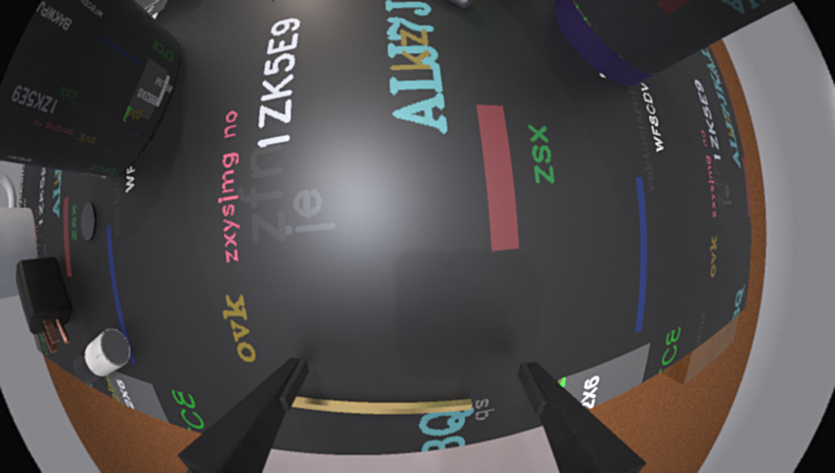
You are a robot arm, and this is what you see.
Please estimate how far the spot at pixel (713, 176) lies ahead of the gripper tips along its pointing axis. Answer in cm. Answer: Roughly 3.4 cm
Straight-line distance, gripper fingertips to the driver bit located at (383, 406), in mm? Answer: Roughly 18 mm
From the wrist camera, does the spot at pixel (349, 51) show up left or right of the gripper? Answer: Left
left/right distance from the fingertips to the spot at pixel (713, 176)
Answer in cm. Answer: 18.0 cm right
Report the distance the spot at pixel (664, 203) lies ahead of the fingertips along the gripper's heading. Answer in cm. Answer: Roughly 2.5 cm
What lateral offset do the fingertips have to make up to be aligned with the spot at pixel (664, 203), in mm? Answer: 114 mm right
